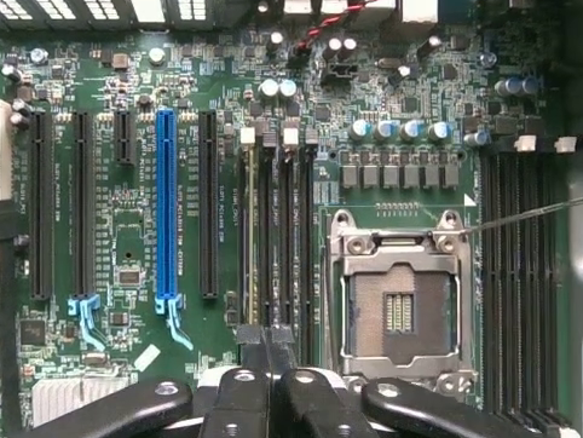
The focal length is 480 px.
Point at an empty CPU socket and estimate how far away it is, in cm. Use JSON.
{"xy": [400, 305], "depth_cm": 24.0}
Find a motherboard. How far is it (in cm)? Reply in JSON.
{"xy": [123, 81], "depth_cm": 23.7}
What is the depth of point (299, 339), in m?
0.235
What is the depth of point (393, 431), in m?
0.095
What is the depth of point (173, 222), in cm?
23.3
